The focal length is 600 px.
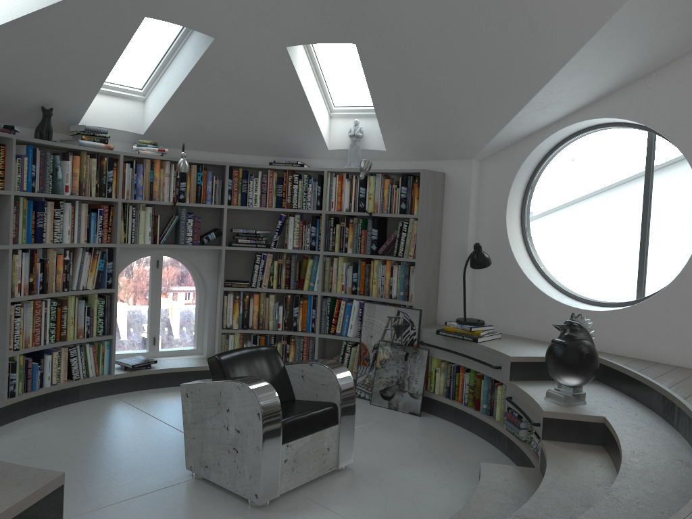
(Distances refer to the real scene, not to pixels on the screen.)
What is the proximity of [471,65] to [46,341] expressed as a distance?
3779 mm

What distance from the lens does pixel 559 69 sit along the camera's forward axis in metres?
3.90

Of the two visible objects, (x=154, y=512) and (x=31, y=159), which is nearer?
(x=154, y=512)

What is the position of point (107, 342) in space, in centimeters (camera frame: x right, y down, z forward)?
(-201, 85, 504)

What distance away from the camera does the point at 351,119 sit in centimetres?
567

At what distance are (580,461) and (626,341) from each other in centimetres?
147

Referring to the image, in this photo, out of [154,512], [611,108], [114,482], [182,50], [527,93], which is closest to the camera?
[154,512]

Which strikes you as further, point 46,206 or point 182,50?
point 182,50

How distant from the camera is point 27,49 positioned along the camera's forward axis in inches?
152

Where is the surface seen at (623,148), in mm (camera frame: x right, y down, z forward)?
(15604, -5242, 33694)

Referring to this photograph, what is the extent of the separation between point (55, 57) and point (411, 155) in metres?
2.98

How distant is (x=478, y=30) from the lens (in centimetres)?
391

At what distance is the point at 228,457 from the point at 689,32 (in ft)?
12.6

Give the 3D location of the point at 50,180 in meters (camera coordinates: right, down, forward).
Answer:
(-2.25, -0.47, 4.56)

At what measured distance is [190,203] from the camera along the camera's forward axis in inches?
212

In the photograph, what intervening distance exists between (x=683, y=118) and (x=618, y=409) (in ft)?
6.76

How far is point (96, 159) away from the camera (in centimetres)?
488

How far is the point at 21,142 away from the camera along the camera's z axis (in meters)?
4.46

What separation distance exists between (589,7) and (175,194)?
361cm

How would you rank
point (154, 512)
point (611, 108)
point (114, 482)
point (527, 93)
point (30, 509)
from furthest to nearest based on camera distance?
point (611, 108)
point (527, 93)
point (114, 482)
point (154, 512)
point (30, 509)

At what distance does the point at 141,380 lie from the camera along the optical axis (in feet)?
17.2

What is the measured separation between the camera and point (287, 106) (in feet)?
17.3

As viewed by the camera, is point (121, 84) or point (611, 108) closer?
point (611, 108)
